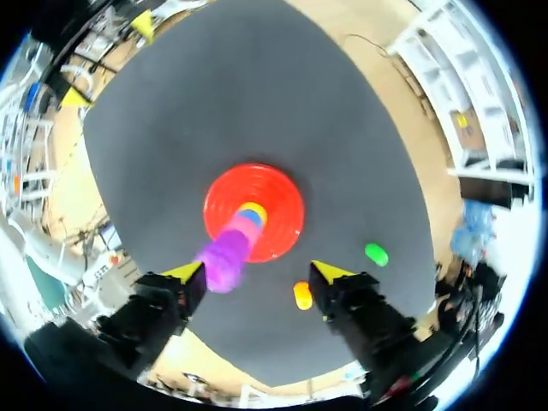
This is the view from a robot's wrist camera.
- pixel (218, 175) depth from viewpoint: 310 mm.
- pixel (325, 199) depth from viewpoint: 304 mm.
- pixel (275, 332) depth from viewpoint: 359 mm.
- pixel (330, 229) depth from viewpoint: 312 mm.
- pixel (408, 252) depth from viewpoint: 306 mm.
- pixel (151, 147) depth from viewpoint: 310 mm.
